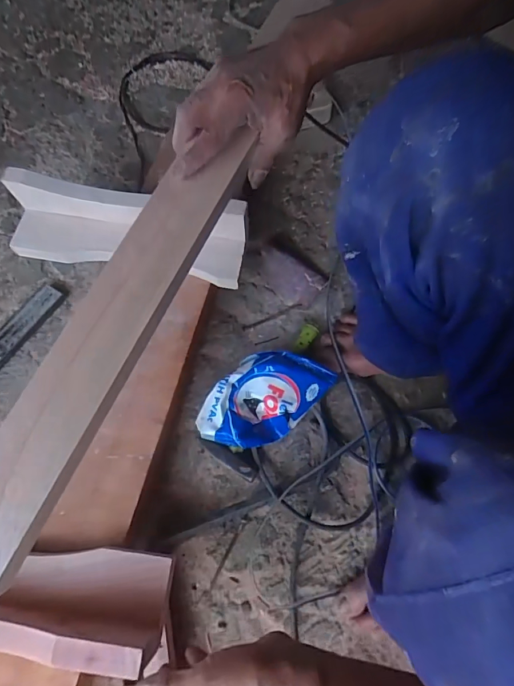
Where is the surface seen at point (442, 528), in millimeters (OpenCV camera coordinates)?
(73, 73, 160)

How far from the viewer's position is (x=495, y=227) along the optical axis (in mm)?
232

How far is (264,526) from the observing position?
1.736ft

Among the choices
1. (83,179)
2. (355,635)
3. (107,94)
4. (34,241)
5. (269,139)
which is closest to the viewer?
(269,139)

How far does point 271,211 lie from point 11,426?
542 mm

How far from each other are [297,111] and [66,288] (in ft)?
1.488

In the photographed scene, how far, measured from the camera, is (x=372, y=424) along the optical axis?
1.888 feet

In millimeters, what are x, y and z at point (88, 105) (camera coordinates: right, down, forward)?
(-326, -458, 805)

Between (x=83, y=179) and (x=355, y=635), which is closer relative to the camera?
(x=355, y=635)

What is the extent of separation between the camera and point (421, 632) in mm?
161

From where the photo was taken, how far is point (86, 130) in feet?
2.562

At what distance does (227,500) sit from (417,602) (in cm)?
40.7

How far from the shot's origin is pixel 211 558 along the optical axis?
519 mm

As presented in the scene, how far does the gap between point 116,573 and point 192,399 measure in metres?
0.232

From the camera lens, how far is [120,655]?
35.8 centimetres

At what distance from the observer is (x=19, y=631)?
0.375 meters

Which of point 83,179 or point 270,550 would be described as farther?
point 83,179

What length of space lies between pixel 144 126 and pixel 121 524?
2.269 feet

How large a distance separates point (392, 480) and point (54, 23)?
1109 mm

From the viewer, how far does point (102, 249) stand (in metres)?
0.582

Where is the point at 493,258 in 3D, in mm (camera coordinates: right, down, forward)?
(143, -51, 246)

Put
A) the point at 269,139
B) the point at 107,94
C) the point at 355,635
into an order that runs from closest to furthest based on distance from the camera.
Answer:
the point at 269,139 < the point at 355,635 < the point at 107,94

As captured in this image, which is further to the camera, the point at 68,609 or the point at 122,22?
the point at 122,22
